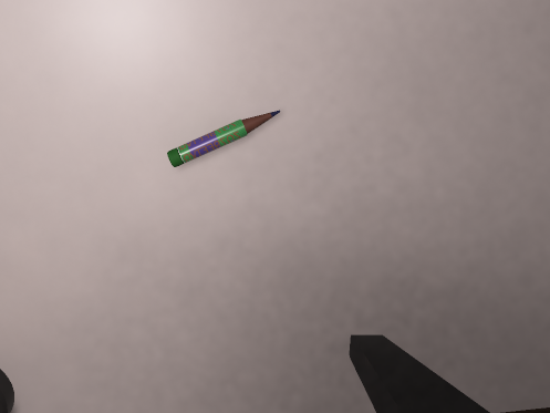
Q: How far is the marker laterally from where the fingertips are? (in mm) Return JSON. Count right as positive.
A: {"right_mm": 17}
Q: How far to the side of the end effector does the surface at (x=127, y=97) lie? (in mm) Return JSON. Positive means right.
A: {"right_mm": -52}
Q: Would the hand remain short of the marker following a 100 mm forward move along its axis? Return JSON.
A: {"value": true}
